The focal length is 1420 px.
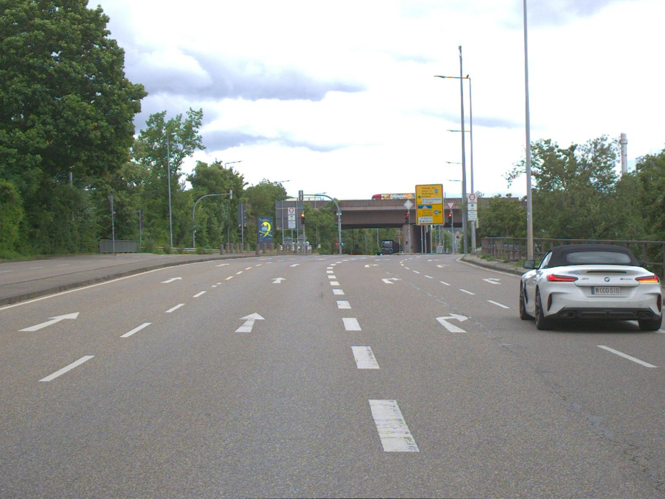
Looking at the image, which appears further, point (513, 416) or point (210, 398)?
point (210, 398)

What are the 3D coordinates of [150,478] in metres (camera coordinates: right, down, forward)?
(-1.13, 1.42, 8.89)

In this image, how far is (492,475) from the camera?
9081 millimetres

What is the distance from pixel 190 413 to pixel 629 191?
45.9 meters

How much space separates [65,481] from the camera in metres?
8.73

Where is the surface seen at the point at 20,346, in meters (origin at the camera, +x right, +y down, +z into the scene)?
(-4.18, 1.29, 19.17)

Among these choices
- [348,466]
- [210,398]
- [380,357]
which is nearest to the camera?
[348,466]

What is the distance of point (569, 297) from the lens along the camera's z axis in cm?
2041

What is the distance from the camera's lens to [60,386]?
14.2 m

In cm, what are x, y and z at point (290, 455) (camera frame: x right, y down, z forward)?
(-29, 142, 991)

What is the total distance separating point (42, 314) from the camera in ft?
84.7

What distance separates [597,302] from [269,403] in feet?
28.4

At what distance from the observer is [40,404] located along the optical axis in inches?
504

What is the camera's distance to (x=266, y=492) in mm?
8454

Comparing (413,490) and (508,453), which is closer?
(413,490)

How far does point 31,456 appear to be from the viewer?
977cm

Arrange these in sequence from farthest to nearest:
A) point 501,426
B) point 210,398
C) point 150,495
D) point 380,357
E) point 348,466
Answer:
point 380,357, point 210,398, point 501,426, point 348,466, point 150,495

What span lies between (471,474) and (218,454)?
1.83 metres

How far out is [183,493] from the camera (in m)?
8.32

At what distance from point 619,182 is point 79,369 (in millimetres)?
42250

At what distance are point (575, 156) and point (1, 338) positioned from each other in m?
50.2

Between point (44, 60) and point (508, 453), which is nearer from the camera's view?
point (508, 453)

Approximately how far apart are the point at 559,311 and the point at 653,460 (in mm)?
11006
